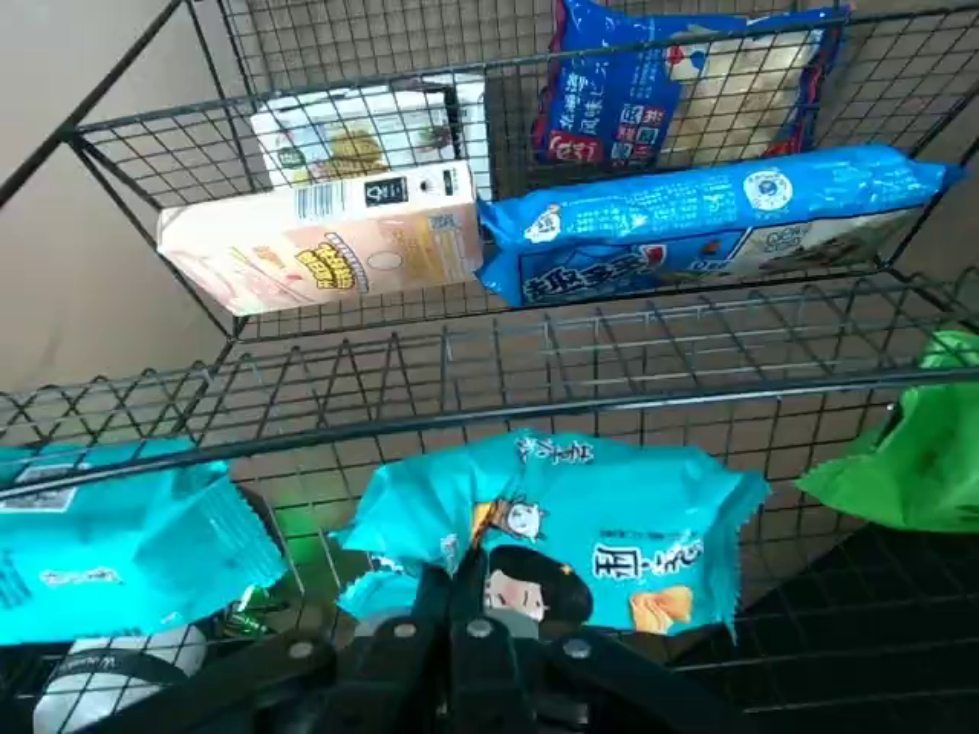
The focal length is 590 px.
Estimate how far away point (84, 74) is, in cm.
42.1
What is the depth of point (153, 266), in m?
0.499
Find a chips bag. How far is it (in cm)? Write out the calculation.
Position in the image: (603, 534)
Opposite edges: (353, 518), (736, 540)
Size in pixels = √((736 - 353)² + (540 - 518)²) = 384 px
Real size ≈ 9.8 cm
Depth = focal length · real size / size in pixels = 590 · 9.8 / 384 = 15.1 cm
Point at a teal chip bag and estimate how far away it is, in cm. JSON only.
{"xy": [141, 554], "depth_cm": 14.3}
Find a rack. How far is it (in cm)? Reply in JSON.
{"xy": [311, 431], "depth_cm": 12.1}
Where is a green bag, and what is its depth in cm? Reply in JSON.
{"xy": [906, 474], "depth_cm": 14.1}
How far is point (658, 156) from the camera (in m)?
0.417
